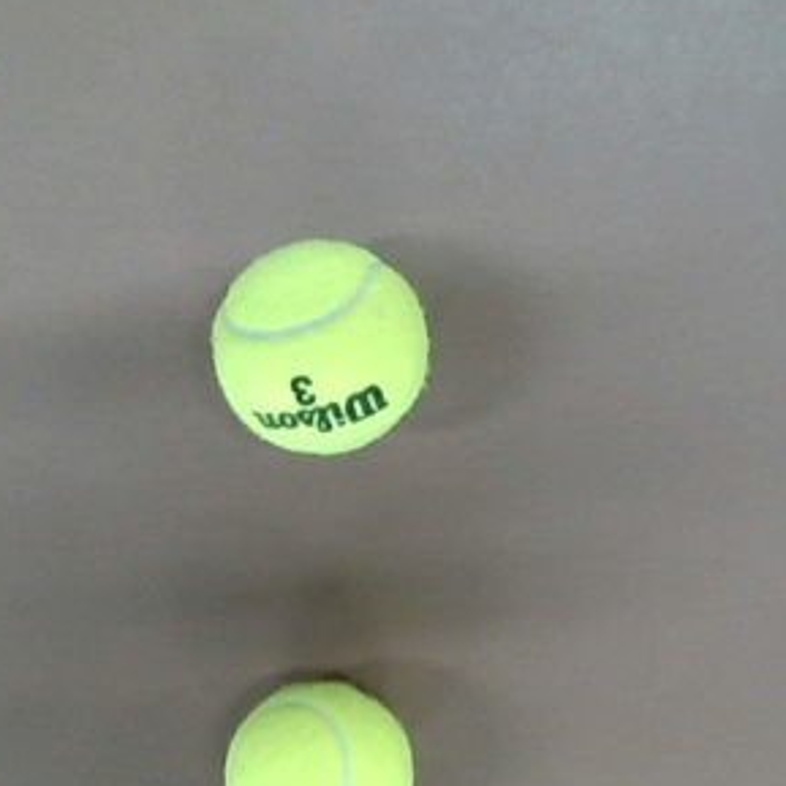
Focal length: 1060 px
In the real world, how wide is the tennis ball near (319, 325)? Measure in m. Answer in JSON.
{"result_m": 0.065}
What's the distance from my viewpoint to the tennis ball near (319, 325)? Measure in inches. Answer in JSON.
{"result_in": 12.0}
